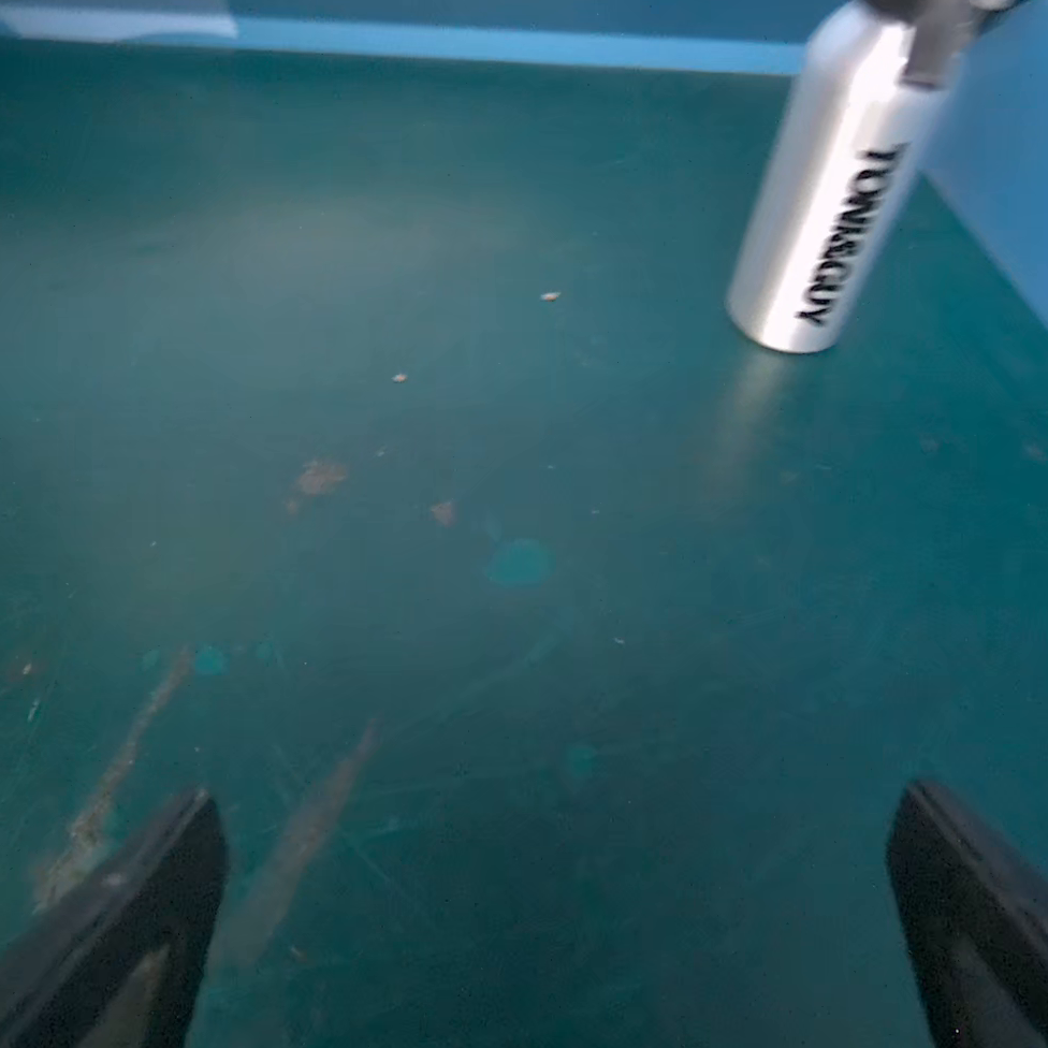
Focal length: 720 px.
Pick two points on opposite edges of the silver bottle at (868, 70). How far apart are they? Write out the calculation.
Real size ≈ 4.8 cm
Opposite edges: (806, 45), (944, 101)
Size in pixels = √((944 - 806)² + (101 - 45)²) = 149 px
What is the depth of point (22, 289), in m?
0.280
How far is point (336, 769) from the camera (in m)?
0.180
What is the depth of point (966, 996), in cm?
8.2
